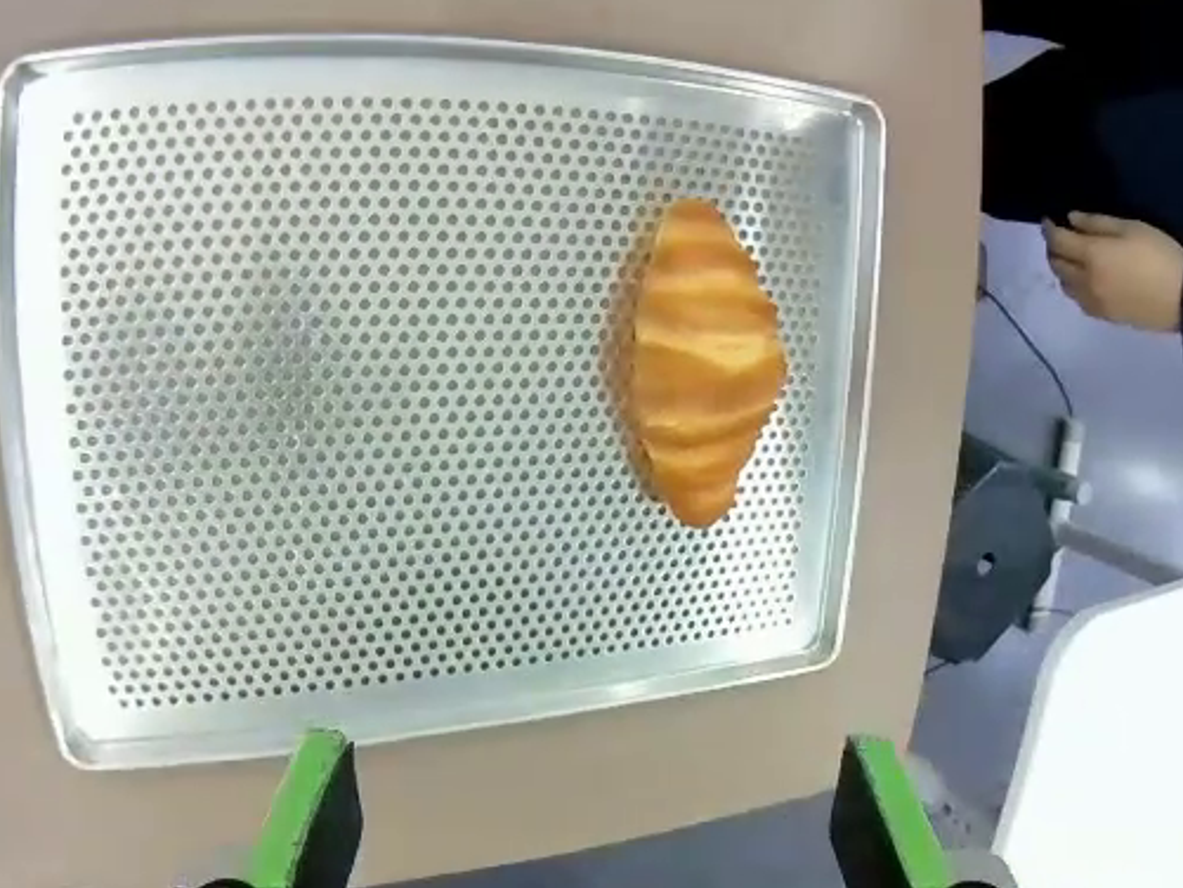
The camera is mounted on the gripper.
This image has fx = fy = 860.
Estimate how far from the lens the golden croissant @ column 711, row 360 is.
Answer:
34.5 cm
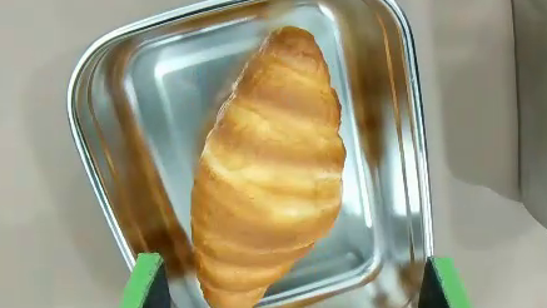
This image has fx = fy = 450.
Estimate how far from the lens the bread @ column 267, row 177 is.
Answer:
18.1 cm
